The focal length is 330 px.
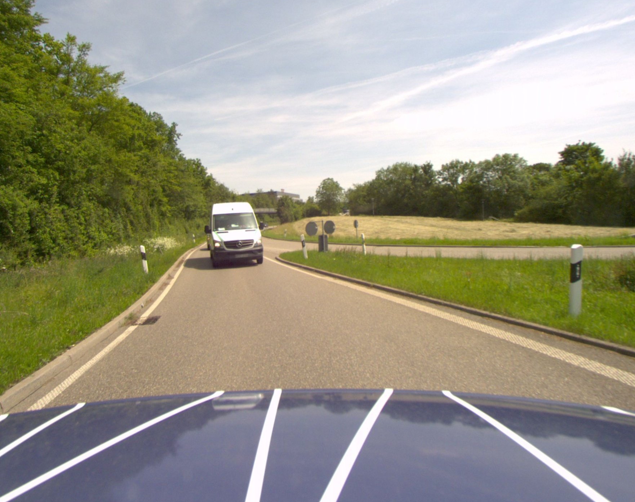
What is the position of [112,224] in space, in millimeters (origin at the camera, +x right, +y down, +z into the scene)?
(-13661, -1756, 20110)

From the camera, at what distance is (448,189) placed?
60.5 metres

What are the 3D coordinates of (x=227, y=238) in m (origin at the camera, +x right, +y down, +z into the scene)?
(-3.42, -0.48, 11.87)

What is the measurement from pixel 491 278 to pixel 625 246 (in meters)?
13.3

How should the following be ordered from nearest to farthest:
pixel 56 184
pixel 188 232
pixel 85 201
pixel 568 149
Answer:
pixel 56 184
pixel 85 201
pixel 188 232
pixel 568 149

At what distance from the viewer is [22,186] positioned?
1165cm

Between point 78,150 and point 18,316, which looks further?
point 78,150

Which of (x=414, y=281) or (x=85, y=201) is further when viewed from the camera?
(x=85, y=201)

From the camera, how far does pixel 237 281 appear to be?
31.4 ft

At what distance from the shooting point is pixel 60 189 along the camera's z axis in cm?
1398

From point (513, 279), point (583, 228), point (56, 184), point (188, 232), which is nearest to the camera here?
point (513, 279)

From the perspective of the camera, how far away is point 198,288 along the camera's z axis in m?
8.74

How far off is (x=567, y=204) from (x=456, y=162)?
2225cm

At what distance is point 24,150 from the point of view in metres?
11.3

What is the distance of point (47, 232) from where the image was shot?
12.8 metres

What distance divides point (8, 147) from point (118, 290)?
8301 millimetres

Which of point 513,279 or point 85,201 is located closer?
point 513,279

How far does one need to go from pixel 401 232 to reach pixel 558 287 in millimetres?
23060

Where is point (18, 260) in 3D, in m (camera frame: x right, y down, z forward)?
(-12.12, 0.40, 11.94)

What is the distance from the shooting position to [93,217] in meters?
16.5

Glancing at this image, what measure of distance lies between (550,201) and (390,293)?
42730 mm

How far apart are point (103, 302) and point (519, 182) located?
5406 cm

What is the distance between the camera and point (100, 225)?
1801 centimetres
